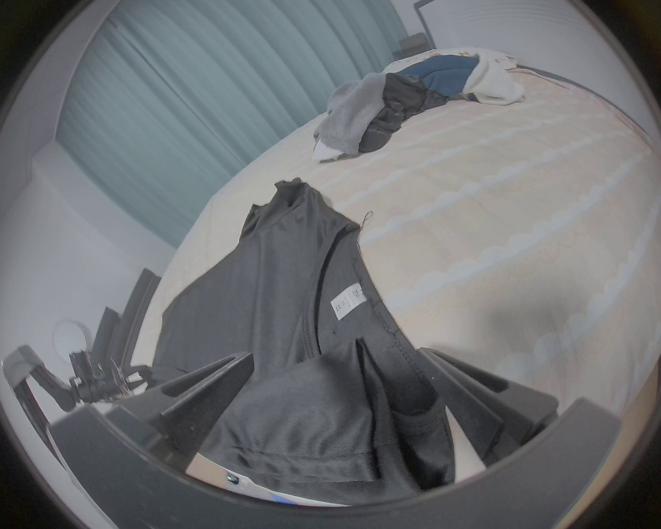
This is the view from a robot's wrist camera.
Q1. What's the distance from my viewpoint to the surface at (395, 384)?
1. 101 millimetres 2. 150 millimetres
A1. 1

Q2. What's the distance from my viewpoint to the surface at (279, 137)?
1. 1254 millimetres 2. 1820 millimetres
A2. 1

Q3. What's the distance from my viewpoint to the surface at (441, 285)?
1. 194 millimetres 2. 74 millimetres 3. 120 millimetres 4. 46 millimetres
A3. 3

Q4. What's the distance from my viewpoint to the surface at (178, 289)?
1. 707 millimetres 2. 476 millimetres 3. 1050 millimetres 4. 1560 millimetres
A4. 2

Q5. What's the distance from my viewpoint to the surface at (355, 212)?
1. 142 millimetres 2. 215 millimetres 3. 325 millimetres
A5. 2

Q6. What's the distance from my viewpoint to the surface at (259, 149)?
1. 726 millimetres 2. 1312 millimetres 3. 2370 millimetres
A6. 2

